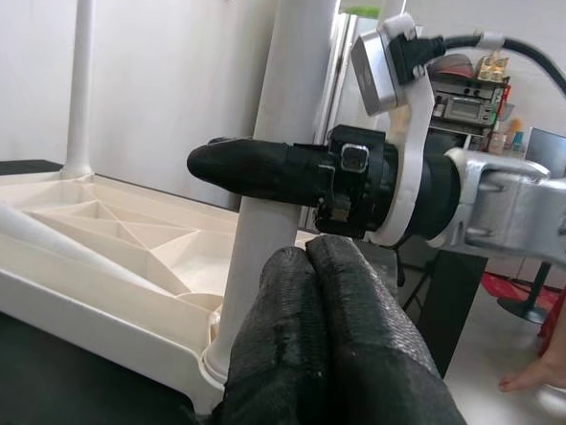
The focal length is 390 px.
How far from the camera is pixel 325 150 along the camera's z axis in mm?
202

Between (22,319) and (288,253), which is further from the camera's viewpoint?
(22,319)

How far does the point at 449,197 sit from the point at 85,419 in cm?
24.6

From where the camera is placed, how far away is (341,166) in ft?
0.64

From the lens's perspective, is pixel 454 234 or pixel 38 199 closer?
pixel 454 234

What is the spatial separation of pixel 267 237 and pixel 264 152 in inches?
1.94

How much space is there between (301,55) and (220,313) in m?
0.16

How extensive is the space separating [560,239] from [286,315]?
217 millimetres

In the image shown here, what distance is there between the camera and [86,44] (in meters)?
0.58

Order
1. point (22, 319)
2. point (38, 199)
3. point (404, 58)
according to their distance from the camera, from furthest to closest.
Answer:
point (38, 199) → point (22, 319) → point (404, 58)

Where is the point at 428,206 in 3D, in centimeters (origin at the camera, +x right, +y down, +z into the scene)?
(8.0, -0.3, 21.3)

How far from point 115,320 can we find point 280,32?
203 mm

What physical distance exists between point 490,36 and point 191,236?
337 millimetres

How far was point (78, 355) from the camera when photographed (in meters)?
0.27

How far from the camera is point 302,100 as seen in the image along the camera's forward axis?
0.20m

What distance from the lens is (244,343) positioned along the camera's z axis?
6.6 centimetres

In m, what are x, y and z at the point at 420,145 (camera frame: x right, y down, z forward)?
(0.071, -0.035, 0.201)

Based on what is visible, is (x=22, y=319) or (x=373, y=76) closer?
(x=373, y=76)

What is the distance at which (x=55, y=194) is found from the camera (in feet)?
1.73

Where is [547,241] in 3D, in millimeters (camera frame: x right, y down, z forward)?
(150, 17, 218)

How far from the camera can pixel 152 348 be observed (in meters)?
0.25

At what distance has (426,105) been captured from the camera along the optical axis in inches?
7.73

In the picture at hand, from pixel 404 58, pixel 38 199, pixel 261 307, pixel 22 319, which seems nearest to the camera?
pixel 261 307
